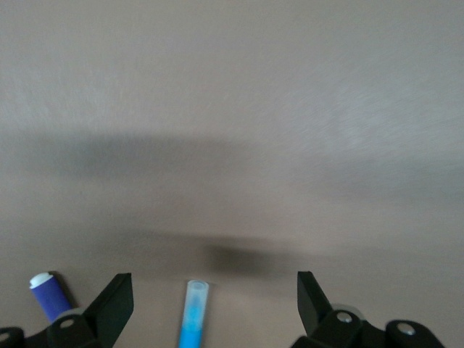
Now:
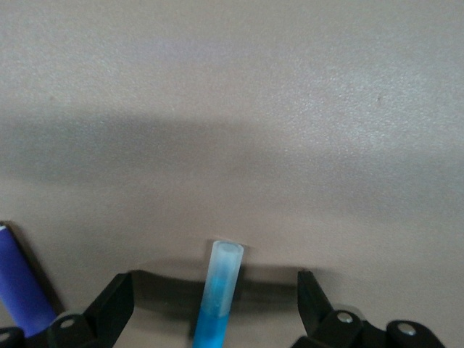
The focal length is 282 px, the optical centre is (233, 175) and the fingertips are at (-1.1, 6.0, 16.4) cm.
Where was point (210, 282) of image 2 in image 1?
[187, 309]
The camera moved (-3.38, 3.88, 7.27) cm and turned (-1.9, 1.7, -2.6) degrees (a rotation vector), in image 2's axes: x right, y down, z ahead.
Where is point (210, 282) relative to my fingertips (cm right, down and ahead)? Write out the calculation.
Match in image 1: (187, 309)
Lens distortion: small
Corrected for the turn = (187, 309) rotated by (1.9, -1.7, 2.6) degrees = (173, 296)
Parallax in x = 173 - 210 = -37 px
Pixels from centre = 173 - 233 = -60 px
Depth = (focal length × move right - pixels from centre × move ahead) / parallax = (282 × (-3.38) - (-60) × 7.27) / (-37) = (-953.16 - (-436.2)) / (-37) = -516.96 / (-37) = 14.0 cm
Right of the camera = (x - centre x) × depth / focal length = (210 - 233) × 14.0 / 282 = -1.1 cm
Down from the camera = (y - centre y) × depth / focal length = (282 - 175) × 14.0 / 282 = 5.3 cm
Offset = (right, down, depth) - fingertips = (-1.1, 5.3, 14.0) - (-1.1, 6.0, 16.4) = (0.0, -0.7, -2.4) cm
Is that point where the fingertips would close? yes
